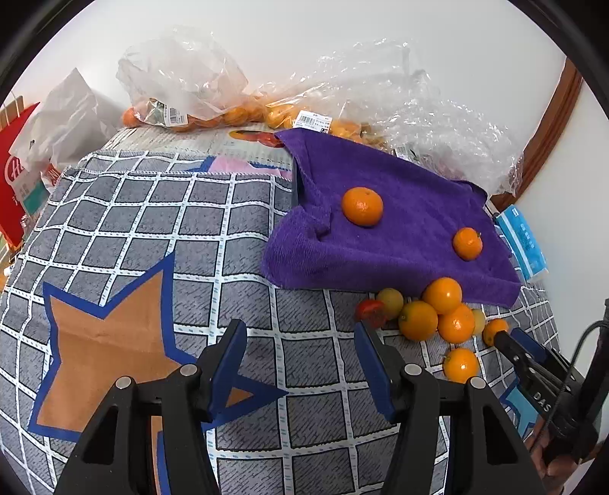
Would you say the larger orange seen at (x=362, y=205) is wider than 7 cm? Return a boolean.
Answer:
False
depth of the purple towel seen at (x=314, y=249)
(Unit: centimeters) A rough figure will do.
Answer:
Roughly 15 cm.
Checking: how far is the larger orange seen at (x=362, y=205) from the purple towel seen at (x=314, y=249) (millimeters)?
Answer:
Roughly 87 mm.
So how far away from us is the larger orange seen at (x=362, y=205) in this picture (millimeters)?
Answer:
Roughly 208 mm.
